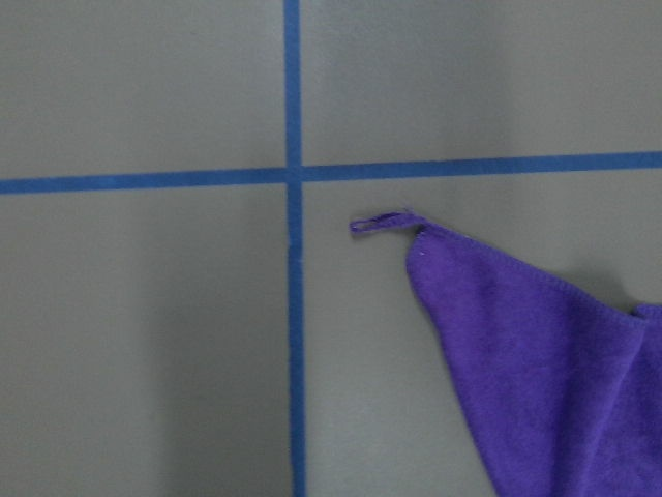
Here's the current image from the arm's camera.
Q: How far from the camera would you say the spot at [323, 403] is in centimeters? A rough figure will do. Tell me briefly.
A: Roughly 30 cm.
Q: What depth would a depth sensor at the camera report for the spot at [199, 38] in centimeters? A rough figure will do. Answer in a sentence.
A: It's 30 cm away.
Q: Give the 3D distance separating the spot at [35, 212] and the spot at [126, 142]. In centimeters, please. A rough figure will do. Answer in a sentence.
A: I get 8 cm.
Q: Find the depth of the spot at [35, 212]. In centimeters, please. A rough figure will do. Tell me briefly.
A: About 31 cm from the camera.
Q: Find the distance between the spot at [126, 142] and the camera. In centimeters, please. A rough figure will do. Tell me briefly.
A: About 30 cm.
Q: Depth reading at the spot at [560, 291] in centimeters? A rough figure will do. Answer in a sentence.
A: It's roughly 28 cm from the lens.
Q: From the camera, how far is the spot at [137, 243] in centimeters? A rough figure will do. Answer in a sentence.
A: It's about 30 cm away.
Q: If you stretched a string from the spot at [137, 243] straight to the spot at [560, 291], how long would it be in centimeters? A rough figure will do. Tell me briefly.
A: roughly 26 cm
